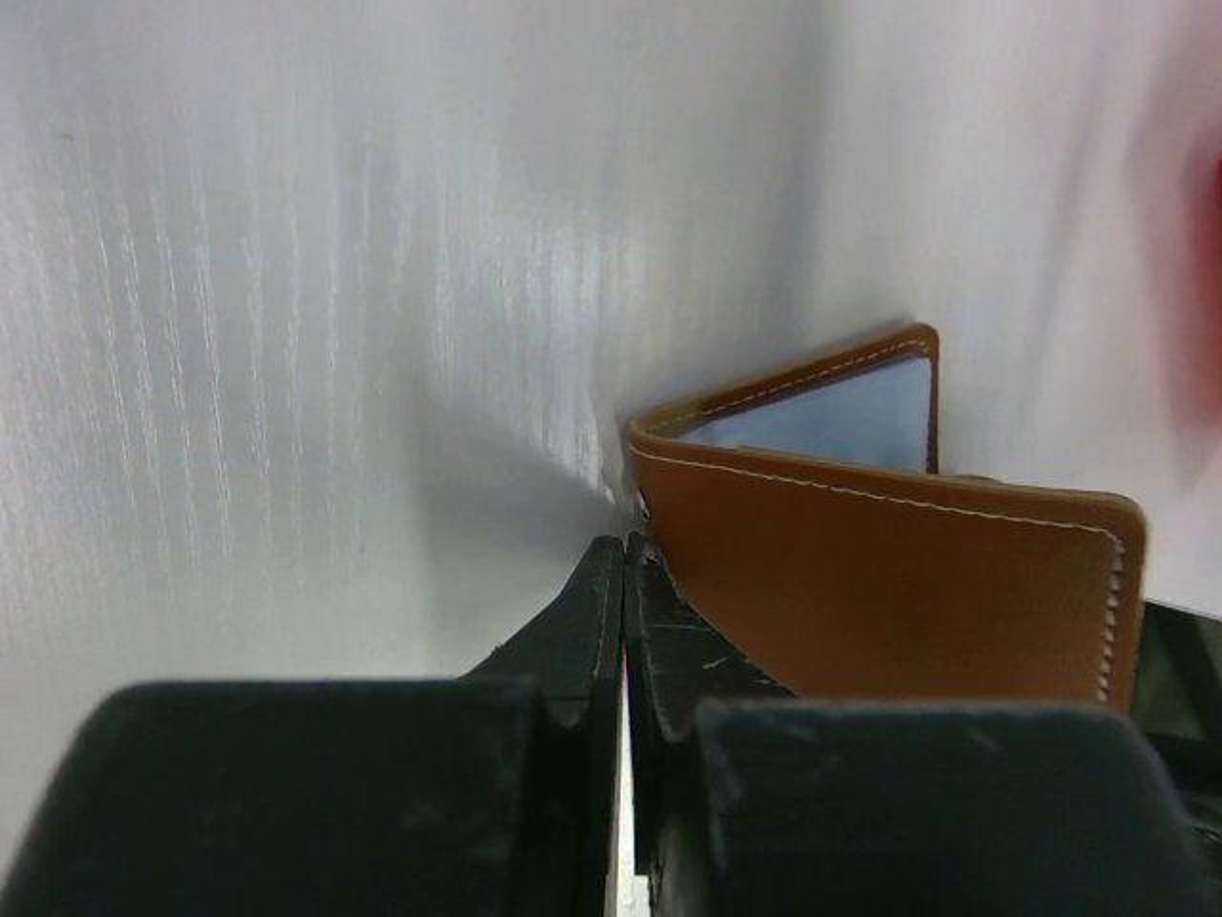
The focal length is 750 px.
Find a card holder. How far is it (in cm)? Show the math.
Location: (867, 574)
Endpoints: (645, 503), (1145, 522)
Apparent size = sqrt((1145 - 645)**2 + (522 - 503)**2) = 500 px
Real size ~ 7.7 cm
Distance = focal length * real size / apparent size = 750 * 7.7 / 500 = 11.6 cm
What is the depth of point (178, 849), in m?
0.030
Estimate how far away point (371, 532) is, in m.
0.130
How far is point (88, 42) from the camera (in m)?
0.094
